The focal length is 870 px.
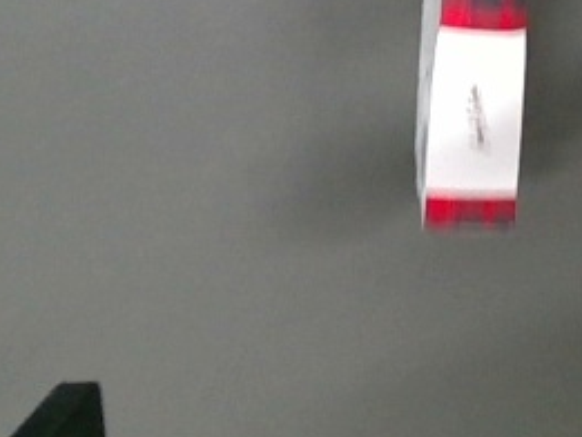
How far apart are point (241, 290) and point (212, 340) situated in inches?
1.44

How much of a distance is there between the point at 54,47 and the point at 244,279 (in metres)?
0.161

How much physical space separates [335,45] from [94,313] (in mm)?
207

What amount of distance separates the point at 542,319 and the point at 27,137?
304 mm

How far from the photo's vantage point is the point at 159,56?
17.72 inches

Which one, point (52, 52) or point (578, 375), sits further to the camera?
point (578, 375)

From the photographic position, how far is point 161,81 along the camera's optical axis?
0.456 metres

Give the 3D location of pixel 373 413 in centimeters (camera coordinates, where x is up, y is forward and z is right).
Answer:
(-11.6, 53.8, 5.1)

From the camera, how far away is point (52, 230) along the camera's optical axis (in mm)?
497

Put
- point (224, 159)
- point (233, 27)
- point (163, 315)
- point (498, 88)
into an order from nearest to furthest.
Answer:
point (498, 88) → point (233, 27) → point (224, 159) → point (163, 315)

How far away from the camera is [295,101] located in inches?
17.93

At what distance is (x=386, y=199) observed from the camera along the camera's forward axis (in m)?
0.476

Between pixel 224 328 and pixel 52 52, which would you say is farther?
pixel 224 328

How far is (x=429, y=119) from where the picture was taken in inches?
14.21

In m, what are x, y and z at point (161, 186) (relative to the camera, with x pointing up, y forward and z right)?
(0.019, 0.482, -0.068)

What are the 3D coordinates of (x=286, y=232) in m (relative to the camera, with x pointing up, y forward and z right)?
(-0.007, 0.489, -0.001)

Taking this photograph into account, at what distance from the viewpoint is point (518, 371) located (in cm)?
51.9

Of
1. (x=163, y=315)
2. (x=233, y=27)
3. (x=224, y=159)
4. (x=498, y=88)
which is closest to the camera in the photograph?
(x=498, y=88)

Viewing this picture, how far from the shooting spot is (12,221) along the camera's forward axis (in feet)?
1.629

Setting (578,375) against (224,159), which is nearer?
(224,159)

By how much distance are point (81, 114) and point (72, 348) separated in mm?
143

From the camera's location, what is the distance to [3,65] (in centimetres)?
45.8

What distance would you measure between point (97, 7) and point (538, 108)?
0.766 ft
